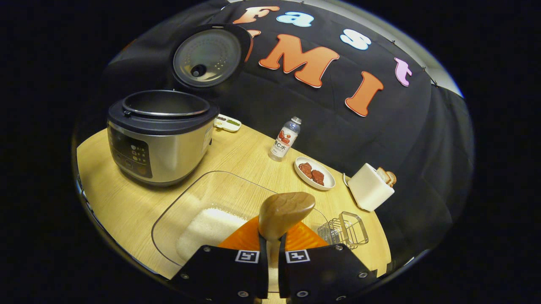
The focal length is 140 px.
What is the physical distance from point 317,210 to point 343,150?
0.513 metres

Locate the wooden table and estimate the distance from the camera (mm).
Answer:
[249,158], 463 mm

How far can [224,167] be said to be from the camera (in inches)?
14.26

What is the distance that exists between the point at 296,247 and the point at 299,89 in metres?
0.714

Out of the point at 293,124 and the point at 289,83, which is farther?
the point at 289,83

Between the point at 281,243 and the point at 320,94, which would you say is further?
the point at 320,94

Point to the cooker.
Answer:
[160, 135]

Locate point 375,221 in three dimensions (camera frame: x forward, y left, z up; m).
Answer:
(0.375, -0.440, -0.320)

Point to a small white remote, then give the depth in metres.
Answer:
(227, 122), 0.625 metres

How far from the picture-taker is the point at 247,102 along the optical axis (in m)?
0.686

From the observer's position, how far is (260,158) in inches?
19.29

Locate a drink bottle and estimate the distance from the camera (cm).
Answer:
(285,139), 47.6 cm

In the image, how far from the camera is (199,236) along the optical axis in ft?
0.525

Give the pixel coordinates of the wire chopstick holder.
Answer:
[344, 230]

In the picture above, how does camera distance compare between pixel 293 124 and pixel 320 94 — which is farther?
pixel 320 94

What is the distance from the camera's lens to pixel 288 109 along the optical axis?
2.204 ft

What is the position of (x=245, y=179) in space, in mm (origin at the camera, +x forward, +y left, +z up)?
(353, 71, -76)

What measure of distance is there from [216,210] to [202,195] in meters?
0.047

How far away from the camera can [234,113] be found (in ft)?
2.394

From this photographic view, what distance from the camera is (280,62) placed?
55.1cm

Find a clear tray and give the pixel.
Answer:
(180, 201)

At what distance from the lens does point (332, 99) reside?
23.62 inches

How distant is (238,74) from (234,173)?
0.935 feet
